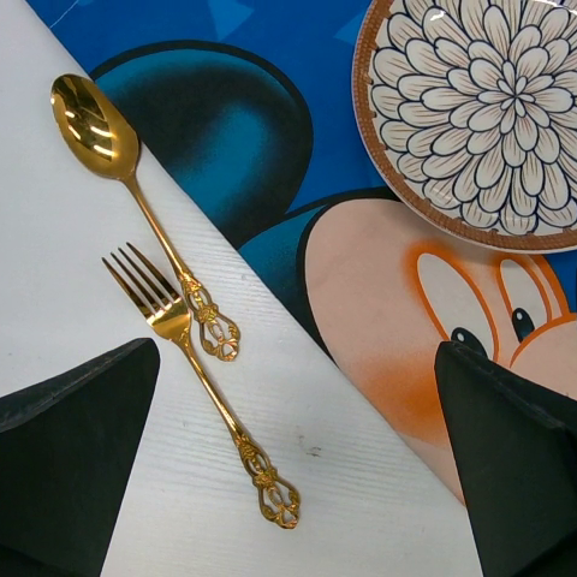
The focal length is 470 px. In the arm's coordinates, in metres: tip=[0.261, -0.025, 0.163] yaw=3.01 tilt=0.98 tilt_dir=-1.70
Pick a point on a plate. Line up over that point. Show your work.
Plate: at (509, 123)
Going straight down, the gripper lands at: (304, 346)
Offset right in the picture ≈ 0.128 m
Offset up in the picture ≈ 0.140 m
Picture right, in the arm's axes = (cos(yaw), sin(yaw)) = (cos(3.01), sin(3.01)) = (-0.991, 0.131)
Picture up, in the arm's axes = (-sin(yaw), cos(yaw)) = (-0.131, -0.991)
Move = offset right × picture right + offset up × picture up = 0.128 × (-0.991, 0.131) + 0.140 × (-0.131, -0.991) = (-0.145, -0.122) m
Target = tip + move = (0.261, -0.025) + (-0.145, -0.122) = (0.116, -0.147) m
Distance to move = √((-0.145)² + (-0.122)²) = 0.189 m
Lined up to begin with (within 0.02 m)? 0.189 ≥ 0.02, so no
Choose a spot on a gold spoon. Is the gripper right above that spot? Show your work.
Gold spoon: at (97, 135)
Going straight down, the gripper lands at: (304, 346)
Offset right in the picture ≈ -0.129 m
Offset up in the picture ≈ 0.129 m
Picture right, in the arm's axes = (cos(yaw), sin(yaw)) = (cos(3.01), sin(3.01)) = (-0.991, 0.131)
Picture up, in the arm's axes = (-sin(yaw), cos(yaw)) = (-0.131, -0.991)
Move = offset right × picture right + offset up × picture up = -0.129 × (-0.991, 0.131) + 0.129 × (-0.131, -0.991) = (0.111, -0.145) m
Target = tip + move = (0.261, -0.025) + (0.111, -0.145) = (0.372, -0.170) m
Distance to move = √(0.111² + (-0.145)²) = 0.183 m
Lined up (within 0.02 m)? 0.183 ≥ 0.02, so no
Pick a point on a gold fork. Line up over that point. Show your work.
Gold fork: at (159, 303)
Going straight down, the gripper lands at: (304, 346)
Offset right in the picture ≈ -0.093 m
Offset up in the picture ≈ 0.027 m
Picture right, in the arm's axes = (cos(yaw), sin(yaw)) = (cos(3.01), sin(3.01)) = (-0.991, 0.131)
Picture up, in the arm's axes = (-sin(yaw), cos(yaw)) = (-0.131, -0.991)
Move = offset right × picture right + offset up × picture up = -0.093 × (-0.991, 0.131) + 0.027 × (-0.131, -0.991) = (0.089, -0.039) m
Target = tip + move = (0.261, -0.025) + (0.089, -0.039) = (0.350, -0.064) m
Distance to move = √(0.089² + (-0.039)²) = 0.097 m
Lined up to begin with (within 0.02 m)? 0.097 ≥ 0.02, so no
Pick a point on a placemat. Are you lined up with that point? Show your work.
Placemat: at (231, 89)
Going straight down, the gripper lands at: (304, 346)
Offset right in the picture ≈ -0.049 m
Offset up in the picture ≈ 0.167 m
Picture right, in the arm's axes = (cos(yaw), sin(yaw)) = (cos(3.01), sin(3.01)) = (-0.991, 0.131)
Picture up, in the arm's axes = (-sin(yaw), cos(yaw)) = (-0.131, -0.991)
Move = offset right × picture right + offset up × picture up = -0.049 × (-0.991, 0.131) + 0.167 × (-0.131, -0.991) = (0.027, -0.172) m
Target = tip + move = (0.261, -0.025) + (0.027, -0.172) = (0.288, -0.197) m
Distance to move = √(0.027² + (-0.172)²) = 0.174 m
Lined up (within 0.02 m)? 0.174 ≥ 0.02, so no
